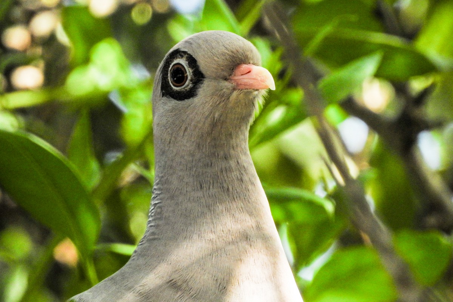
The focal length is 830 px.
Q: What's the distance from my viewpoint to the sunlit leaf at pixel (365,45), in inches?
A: 12.7 inches
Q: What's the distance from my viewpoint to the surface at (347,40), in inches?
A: 12.7 inches
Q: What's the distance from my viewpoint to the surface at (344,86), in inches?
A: 10.8 inches
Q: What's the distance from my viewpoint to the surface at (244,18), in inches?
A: 12.6 inches
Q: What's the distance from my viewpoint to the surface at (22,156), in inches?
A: 9.8 inches
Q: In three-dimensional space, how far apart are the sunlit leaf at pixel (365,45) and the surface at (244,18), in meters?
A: 0.048 meters
